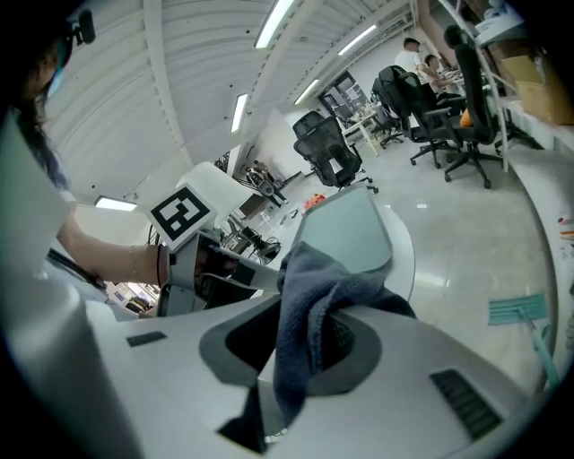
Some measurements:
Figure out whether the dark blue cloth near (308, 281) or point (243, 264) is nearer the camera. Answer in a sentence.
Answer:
In this photo, of point (243, 264) and the dark blue cloth near (308, 281), the one closer to the camera is the dark blue cloth near (308, 281).
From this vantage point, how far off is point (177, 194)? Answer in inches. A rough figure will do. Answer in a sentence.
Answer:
The depth of point (177, 194) is 5 inches.
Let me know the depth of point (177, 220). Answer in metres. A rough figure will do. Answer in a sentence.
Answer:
From the lens, point (177, 220) is about 0.12 metres away.
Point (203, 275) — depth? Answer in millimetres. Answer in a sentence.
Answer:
The camera is separated from point (203, 275) by 129 millimetres.
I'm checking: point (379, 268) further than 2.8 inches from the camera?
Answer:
Yep.
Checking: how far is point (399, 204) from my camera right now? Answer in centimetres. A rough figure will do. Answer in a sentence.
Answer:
Point (399, 204) appears at a camera distance of 108 centimetres.
